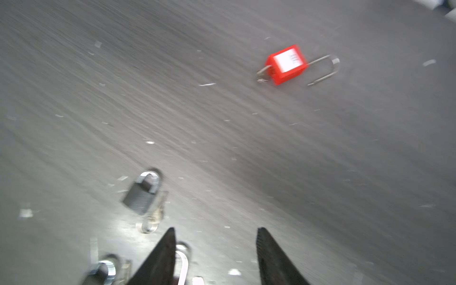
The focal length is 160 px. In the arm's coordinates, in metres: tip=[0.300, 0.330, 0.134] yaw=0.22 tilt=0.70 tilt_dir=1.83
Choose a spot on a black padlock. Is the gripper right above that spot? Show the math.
Black padlock: at (141, 195)
Going straight down, the gripper lands at: (218, 207)
Error right in the image ≈ -0.099 m
Error up in the image ≈ 0.015 m
Image right, in the arm's axes = (cos(yaw), sin(yaw)) = (cos(0.22), sin(0.22)) = (0.976, 0.218)
Image up, in the arm's axes = (-sin(yaw), cos(yaw)) = (-0.218, 0.976)
Move = error right × image right + error up × image up = -0.099 × (0.976, 0.218) + 0.015 × (-0.218, 0.976) = (-0.100, -0.007) m
New position = tip + move = (0.300, 0.330) + (-0.100, -0.007) = (0.200, 0.323) m
Length of the move = √((-0.100)² + (-0.007)²) = 0.100 m
Lined up (within 0.02 m)? 0.100 ≥ 0.02, so no
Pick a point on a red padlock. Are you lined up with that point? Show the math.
Red padlock: at (287, 64)
Going straight down, the gripper lands at: (218, 207)
Error right in the image ≈ 0.100 m
Error up in the image ≈ 0.183 m
Image right, in the arm's axes = (cos(yaw), sin(yaw)) = (cos(0.22), sin(0.22)) = (0.976, 0.218)
Image up, in the arm's axes = (-sin(yaw), cos(yaw)) = (-0.218, 0.976)
Move = error right × image right + error up × image up = 0.100 × (0.976, 0.218) + 0.183 × (-0.218, 0.976) = (0.058, 0.200) m
New position = tip + move = (0.300, 0.330) + (0.058, 0.200) = (0.358, 0.530) m
Length of the move = √(0.058² + 0.200²) = 0.208 m
Lined up (within 0.02 m)? 0.208 ≥ 0.02, so no
